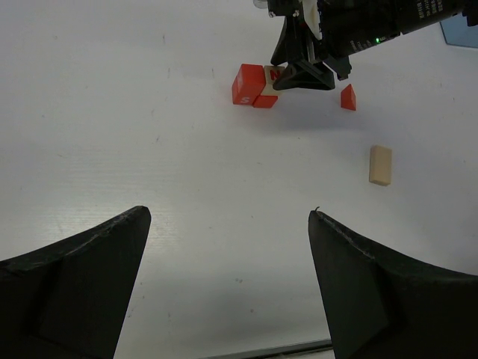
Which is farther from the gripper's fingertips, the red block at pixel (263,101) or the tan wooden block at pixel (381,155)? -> the tan wooden block
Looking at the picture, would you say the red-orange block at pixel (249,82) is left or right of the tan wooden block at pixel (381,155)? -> left
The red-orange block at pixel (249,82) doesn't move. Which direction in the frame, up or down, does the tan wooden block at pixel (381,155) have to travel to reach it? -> up
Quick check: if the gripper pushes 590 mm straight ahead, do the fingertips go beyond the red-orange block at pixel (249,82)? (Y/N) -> Y
